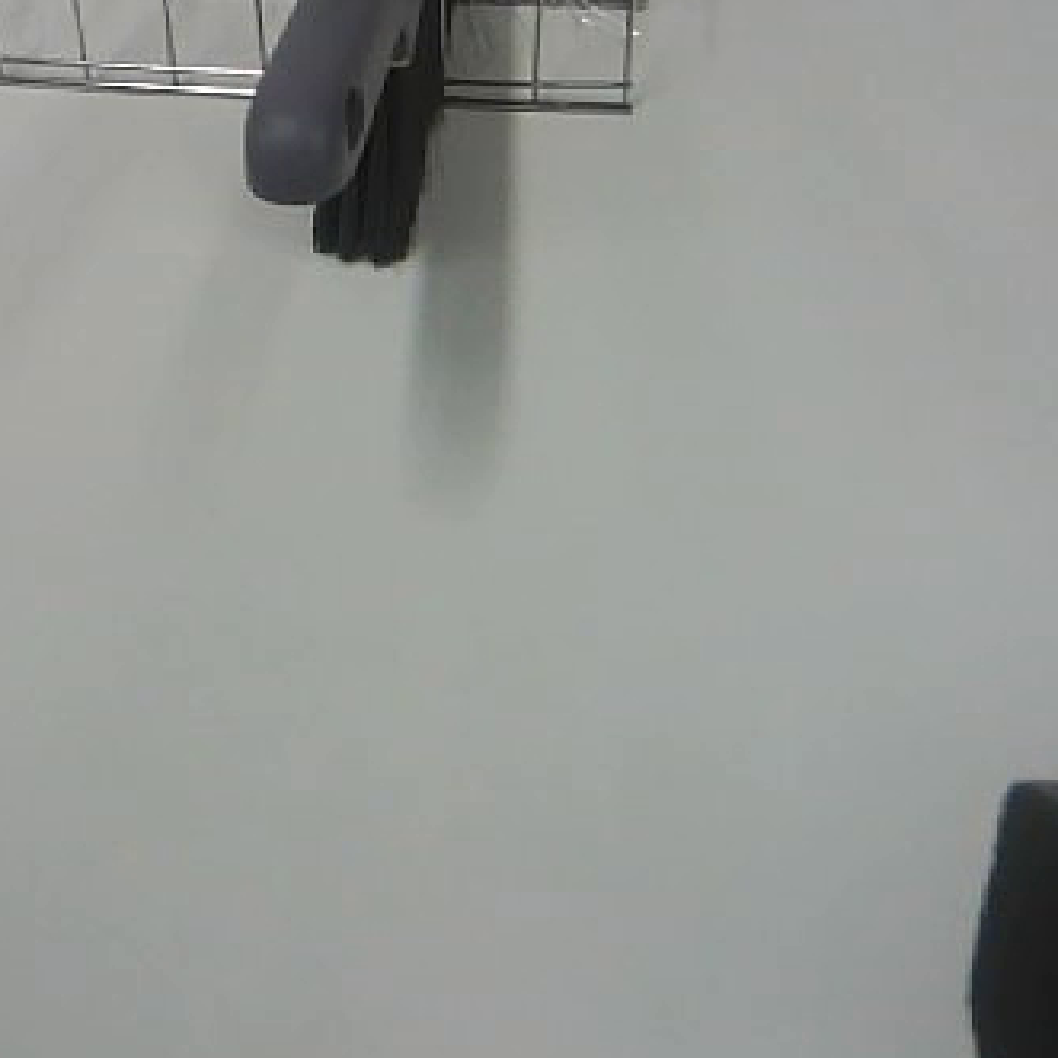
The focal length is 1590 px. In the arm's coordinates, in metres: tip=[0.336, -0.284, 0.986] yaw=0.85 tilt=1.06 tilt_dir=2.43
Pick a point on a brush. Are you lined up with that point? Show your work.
Brush: pixel (365, 7)
Where the gripper would land if it went straight down: below the picture
Gap right in the picture ≈ -0.018 m
Gap up in the picture ≈ 0.348 m
Picture right, in the arm's axes = (cos(yaw), sin(yaw)) = (cos(0.85), sin(0.85)) = (0.660, 0.751)
Picture up, in the arm's axes = (-sin(yaw), cos(yaw)) = (-0.751, 0.660)
Move = gap right × picture right + gap up × picture up = -0.018 × (0.660, 0.751) + 0.348 × (-0.751, 0.660) = (-0.273, 0.216) m
New position = tip + move = (0.336, -0.284) + (-0.273, 0.216) = (0.063, -0.068) m
Distance to move = √((-0.273)² + 0.216²) = 0.348 m
Lined up (within 0.02 m)? 0.348 ≥ 0.02, so no
